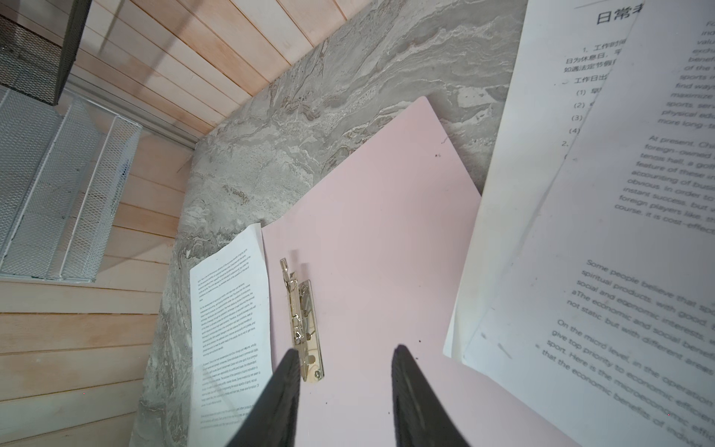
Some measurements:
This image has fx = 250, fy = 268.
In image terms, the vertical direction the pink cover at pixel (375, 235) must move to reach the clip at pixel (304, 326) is down.
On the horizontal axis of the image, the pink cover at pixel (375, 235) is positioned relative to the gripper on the right.
